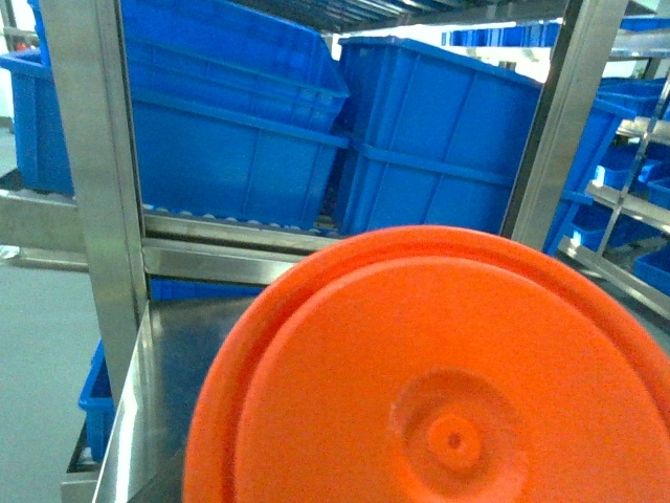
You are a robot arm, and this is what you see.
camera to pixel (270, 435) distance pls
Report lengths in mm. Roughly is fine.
72 millimetres
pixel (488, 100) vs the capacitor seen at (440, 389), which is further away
Pixel (488, 100)
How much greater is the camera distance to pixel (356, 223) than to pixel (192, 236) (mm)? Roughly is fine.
103 millimetres
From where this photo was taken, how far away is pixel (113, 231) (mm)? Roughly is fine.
519 millimetres
